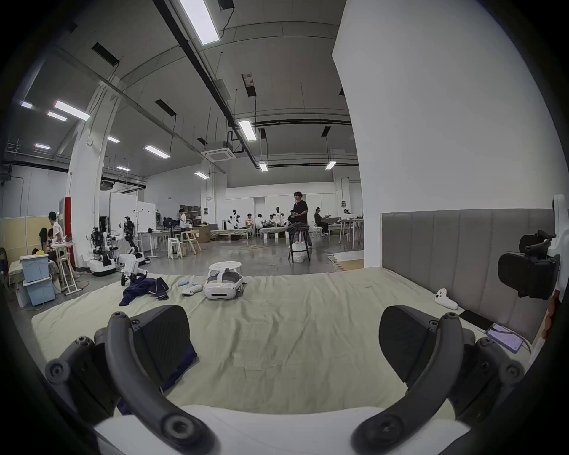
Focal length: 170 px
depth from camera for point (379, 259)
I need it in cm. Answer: ~120.9 centimeters
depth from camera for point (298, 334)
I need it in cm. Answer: ~47.0 centimeters
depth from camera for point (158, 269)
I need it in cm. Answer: ~271.4 centimeters
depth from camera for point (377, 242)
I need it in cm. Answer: ~125.7 centimeters
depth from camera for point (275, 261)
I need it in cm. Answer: ~355.5 centimeters
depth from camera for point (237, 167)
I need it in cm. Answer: ~819.4 centimeters
